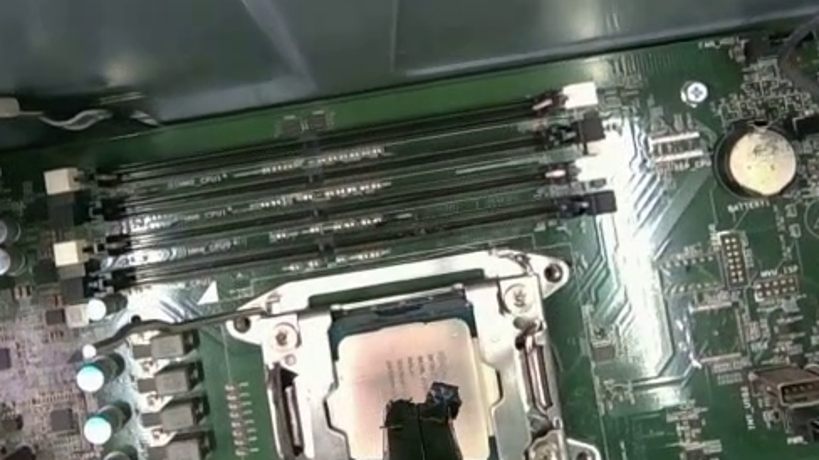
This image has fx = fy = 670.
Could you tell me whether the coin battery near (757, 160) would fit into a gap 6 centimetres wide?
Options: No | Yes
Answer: Yes
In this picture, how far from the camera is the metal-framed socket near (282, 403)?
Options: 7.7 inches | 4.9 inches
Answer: 7.7 inches
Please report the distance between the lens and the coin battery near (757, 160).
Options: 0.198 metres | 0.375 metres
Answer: 0.198 metres
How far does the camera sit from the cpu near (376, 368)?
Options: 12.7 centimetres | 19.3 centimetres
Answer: 19.3 centimetres
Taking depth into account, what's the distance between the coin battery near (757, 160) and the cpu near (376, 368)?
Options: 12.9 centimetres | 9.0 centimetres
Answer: 12.9 centimetres
